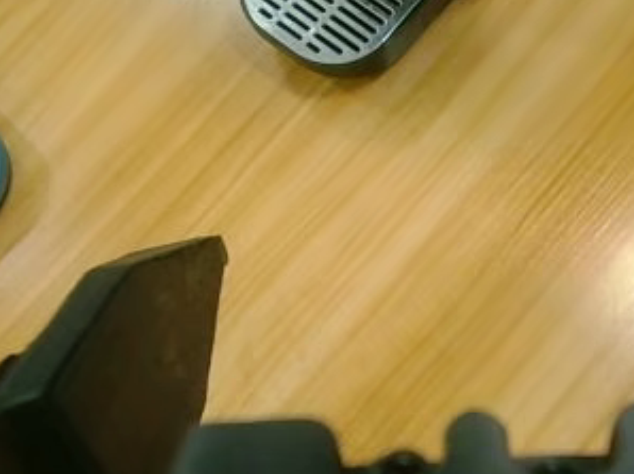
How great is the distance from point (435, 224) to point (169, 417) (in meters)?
0.21

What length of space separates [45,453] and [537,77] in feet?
0.94

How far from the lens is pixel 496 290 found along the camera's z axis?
28.3cm

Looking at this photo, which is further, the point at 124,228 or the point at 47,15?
the point at 47,15

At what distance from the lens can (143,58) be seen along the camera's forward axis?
14.57 inches

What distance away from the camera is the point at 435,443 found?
0.27 m

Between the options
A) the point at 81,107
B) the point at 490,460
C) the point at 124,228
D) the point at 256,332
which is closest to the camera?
the point at 490,460

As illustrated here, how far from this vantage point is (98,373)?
9.2cm

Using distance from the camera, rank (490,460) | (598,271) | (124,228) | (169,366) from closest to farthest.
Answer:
(490,460)
(169,366)
(598,271)
(124,228)

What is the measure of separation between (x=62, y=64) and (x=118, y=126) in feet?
0.17

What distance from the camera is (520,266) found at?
28.3 cm

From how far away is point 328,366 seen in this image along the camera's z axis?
0.29 m

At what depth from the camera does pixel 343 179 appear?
0.32 meters

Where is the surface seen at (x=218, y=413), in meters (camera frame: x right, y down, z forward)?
(-0.044, 0.081, 0.302)

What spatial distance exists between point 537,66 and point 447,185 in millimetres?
78

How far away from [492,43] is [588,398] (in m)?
0.18

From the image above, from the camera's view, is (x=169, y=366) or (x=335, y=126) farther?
(x=335, y=126)

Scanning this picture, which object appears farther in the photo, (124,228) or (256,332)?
(124,228)

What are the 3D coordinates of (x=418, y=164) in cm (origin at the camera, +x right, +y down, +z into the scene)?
(4.9, -3.6, 31.2)

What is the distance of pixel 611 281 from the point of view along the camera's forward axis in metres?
0.27

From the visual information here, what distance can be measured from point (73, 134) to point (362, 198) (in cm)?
15.5

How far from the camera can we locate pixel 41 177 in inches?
14.32

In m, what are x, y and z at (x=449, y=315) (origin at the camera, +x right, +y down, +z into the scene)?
(0.060, 0.036, 0.285)
